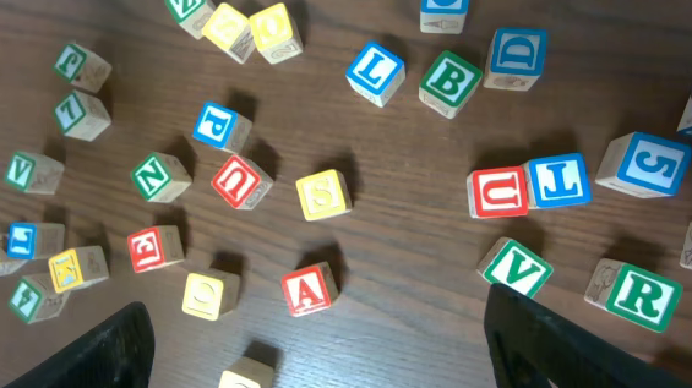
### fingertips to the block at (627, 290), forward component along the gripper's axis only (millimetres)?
Close to 108mm.

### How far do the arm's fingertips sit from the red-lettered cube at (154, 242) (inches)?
Around 9.6in to the red-lettered cube at (154, 242).

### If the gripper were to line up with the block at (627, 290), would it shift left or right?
Right!

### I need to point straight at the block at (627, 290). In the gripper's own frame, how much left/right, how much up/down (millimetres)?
Go 182mm to the right and 77mm down.

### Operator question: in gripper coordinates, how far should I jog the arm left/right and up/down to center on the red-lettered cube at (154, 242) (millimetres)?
It's 120mm to the left and 99mm down.

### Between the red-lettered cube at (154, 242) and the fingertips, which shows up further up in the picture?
In the picture, the red-lettered cube at (154, 242) appears further up.

